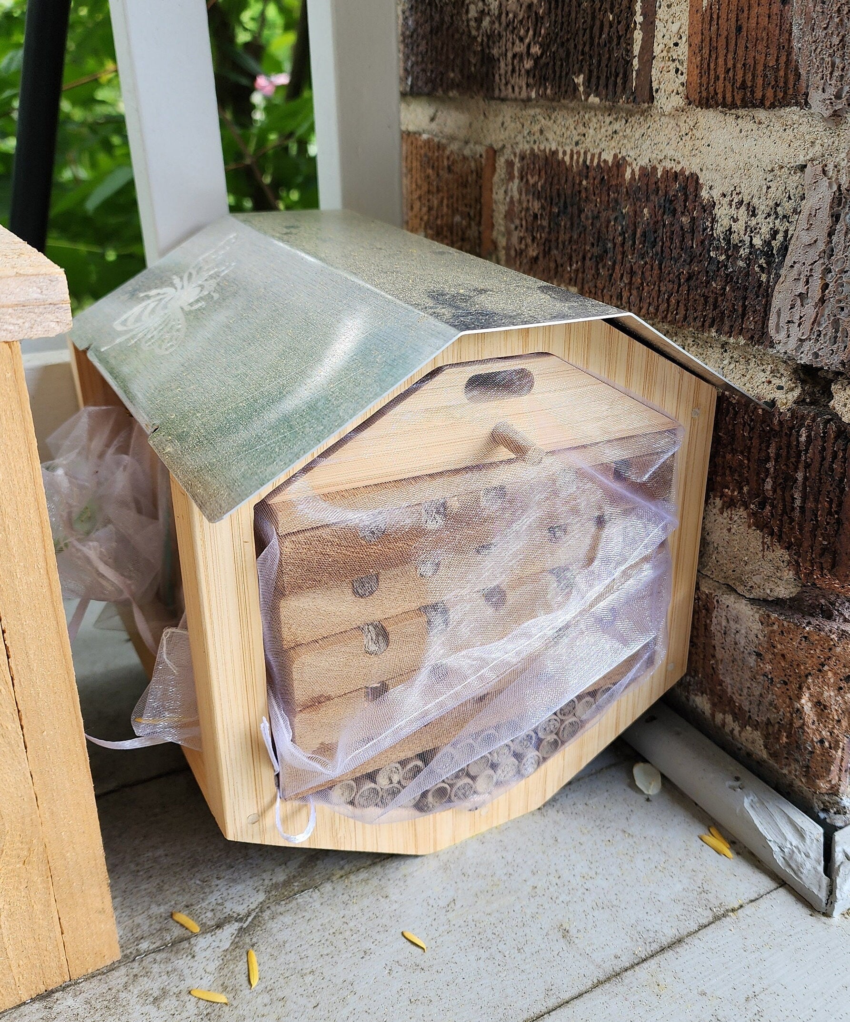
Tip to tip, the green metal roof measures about 24.5 cm.
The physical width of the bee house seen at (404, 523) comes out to 26.7 cm.
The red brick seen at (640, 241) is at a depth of 70.2 cm.
